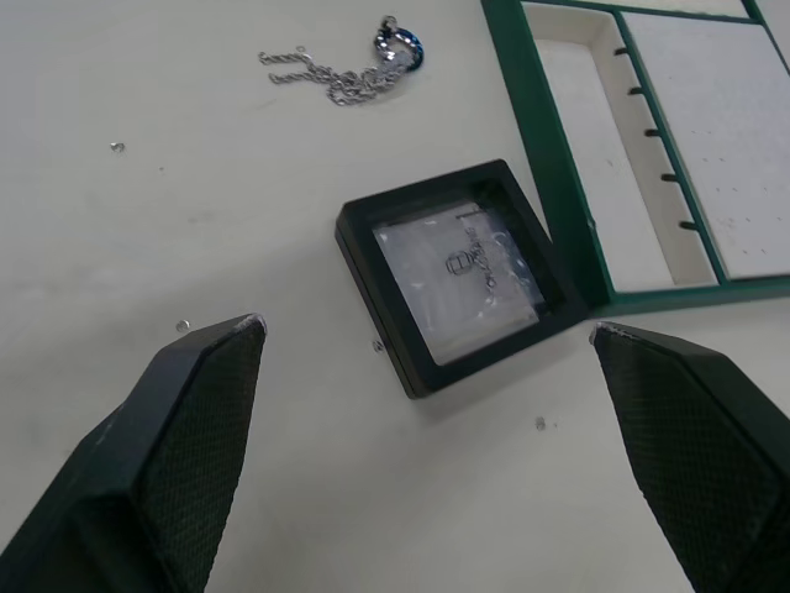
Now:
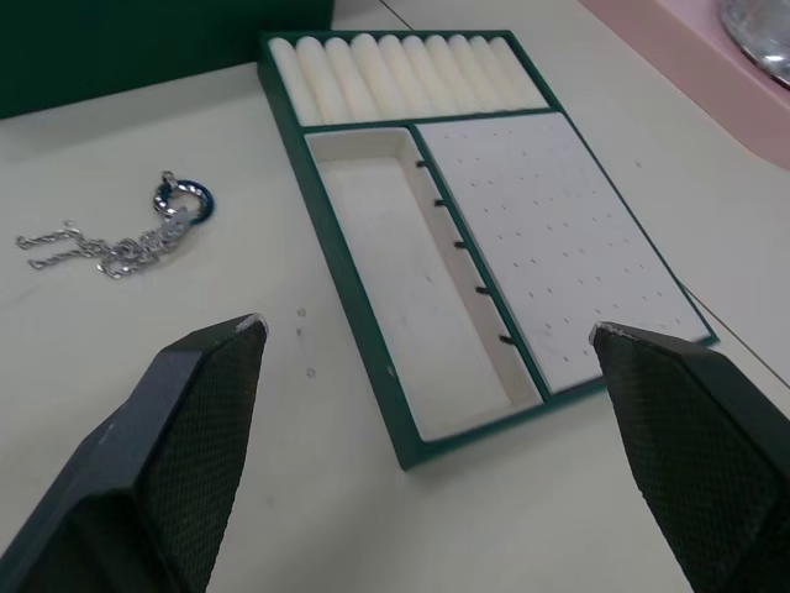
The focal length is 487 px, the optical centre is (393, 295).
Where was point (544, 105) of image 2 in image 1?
[745, 16]
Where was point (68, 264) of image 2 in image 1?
[301, 84]
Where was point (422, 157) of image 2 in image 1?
[624, 44]
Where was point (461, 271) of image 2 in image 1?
[644, 160]
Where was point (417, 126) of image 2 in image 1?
[622, 14]
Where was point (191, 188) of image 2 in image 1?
[406, 39]
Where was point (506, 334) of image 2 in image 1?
[689, 219]
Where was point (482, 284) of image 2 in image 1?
[670, 171]
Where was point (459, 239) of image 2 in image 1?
[653, 126]
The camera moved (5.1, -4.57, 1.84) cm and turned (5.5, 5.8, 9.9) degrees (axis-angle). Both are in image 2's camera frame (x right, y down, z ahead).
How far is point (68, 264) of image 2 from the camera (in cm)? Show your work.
In image 1: (301, 84)
Lens distortion: small
With the camera's turn undone = (301, 84) rotated by (-5.5, -5.8, -9.9) degrees = (222, 155)
Disparity in x = 222 - 68 = 154 px
Pixels from centre = 222 - 393 = -171 px
Depth = (focal length * move right - pixels from centre * move ahead) / disparity = (487 * 5.1 - (-171) * 1.84) / 154 = (2483.7 - (-314.64)) / 154 = 2798.34 / 154 = 18.2 cm
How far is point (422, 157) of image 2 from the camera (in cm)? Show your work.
In image 1: (624, 44)
Lens distortion: small
With the camera's turn undone = (624, 44) rotated by (-5.5, -5.8, -9.9) degrees = (519, 80)
Disparity in x = 519 - 422 = 97 px
Pixels from centre = 519 - 393 = 126 px
Depth = (focal length * move right - pixels from centre * move ahead) / disparity = (487 * 5.1 - 126 * 1.84) / 97 = (2483.7 - 231.84) / 97 = 2251.86 / 97 = 23.2 cm
